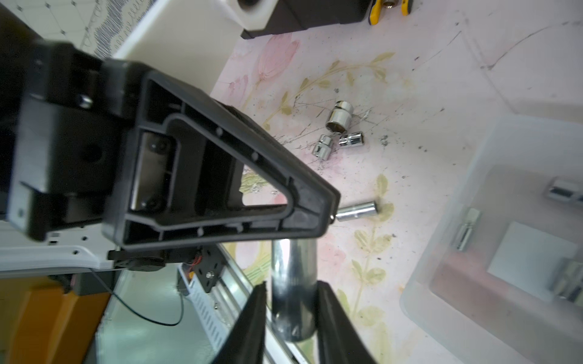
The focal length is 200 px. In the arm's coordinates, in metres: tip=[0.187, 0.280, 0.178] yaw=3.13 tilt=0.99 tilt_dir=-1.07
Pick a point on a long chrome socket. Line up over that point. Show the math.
Long chrome socket: at (292, 271)
Spot straight below the gripper: (289, 294)
Offset right in the picture ≈ 0.013 m
Offset up in the picture ≈ 0.010 m
Picture right, in the arm's axes = (cos(yaw), sin(yaw)) = (cos(3.13), sin(3.13)) = (-1.000, 0.012)
Picture up, in the arm's axes = (-sin(yaw), cos(yaw)) = (-0.012, -1.000)
Move = offset right * picture right + offset up * picture up = 0.013 * (-1.000, 0.012) + 0.010 * (-0.012, -1.000) = (-0.013, -0.010) m
New position = tip + move = (0.187, 0.280) + (-0.013, -0.010) = (0.174, 0.270) m
Distance to move = sqrt((-0.013)^2 + (-0.010)^2) = 0.016 m
Lined up already (within 0.02 m)? 0.016 < 0.02, so yes
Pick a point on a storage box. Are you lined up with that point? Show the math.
Storage box: at (458, 220)
Spot straight below the gripper: (289, 294)
Offset right in the picture ≈ 0.076 m
Offset up in the picture ≈ 0.048 m
Picture right, in the arm's axes = (cos(yaw), sin(yaw)) = (cos(3.13), sin(3.13)) = (-1.000, 0.012)
Picture up, in the arm's axes = (-sin(yaw), cos(yaw)) = (-0.012, -1.000)
Move = offset right * picture right + offset up * picture up = 0.076 * (-1.000, 0.012) + 0.048 * (-0.012, -1.000) = (-0.077, -0.047) m
New position = tip + move = (0.187, 0.280) + (-0.077, -0.047) = (0.110, 0.233) m
Distance to move = sqrt((-0.077)^2 + (-0.047)^2) = 0.090 m
Lined up (within 0.02 m)? 0.090 >= 0.02, so no
